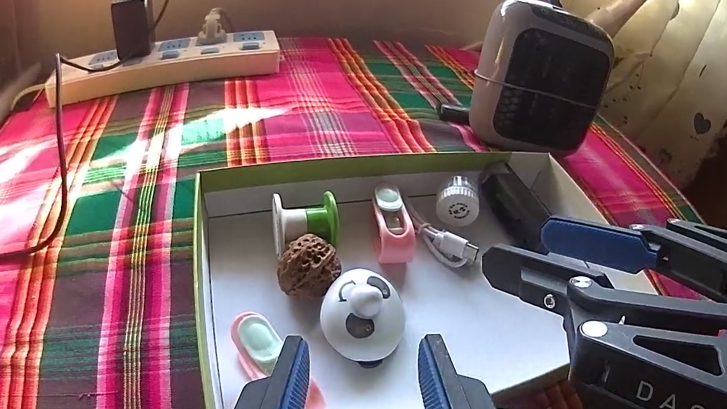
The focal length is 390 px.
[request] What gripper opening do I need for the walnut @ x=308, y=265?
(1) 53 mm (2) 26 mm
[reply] (2)
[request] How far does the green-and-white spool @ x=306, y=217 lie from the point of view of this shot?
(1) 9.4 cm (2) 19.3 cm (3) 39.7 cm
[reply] (2)
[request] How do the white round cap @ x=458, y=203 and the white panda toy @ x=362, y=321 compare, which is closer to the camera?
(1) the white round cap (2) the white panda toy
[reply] (2)
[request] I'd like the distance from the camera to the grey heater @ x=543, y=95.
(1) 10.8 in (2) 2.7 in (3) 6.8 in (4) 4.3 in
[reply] (1)
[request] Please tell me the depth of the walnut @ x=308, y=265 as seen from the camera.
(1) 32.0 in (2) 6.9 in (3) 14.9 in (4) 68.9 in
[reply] (2)
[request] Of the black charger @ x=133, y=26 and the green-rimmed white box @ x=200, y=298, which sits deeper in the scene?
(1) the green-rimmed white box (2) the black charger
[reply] (2)
